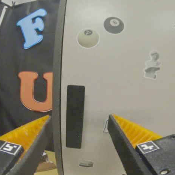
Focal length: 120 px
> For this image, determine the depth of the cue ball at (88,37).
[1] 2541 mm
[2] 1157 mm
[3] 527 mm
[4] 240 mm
[4] 240 mm
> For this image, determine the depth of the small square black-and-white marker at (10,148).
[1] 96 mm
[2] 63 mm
[2] 63 mm
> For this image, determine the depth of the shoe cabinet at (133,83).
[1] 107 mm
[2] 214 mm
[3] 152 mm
[2] 214 mm
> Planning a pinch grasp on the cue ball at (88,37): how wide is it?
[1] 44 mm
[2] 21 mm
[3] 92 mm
[1] 44 mm
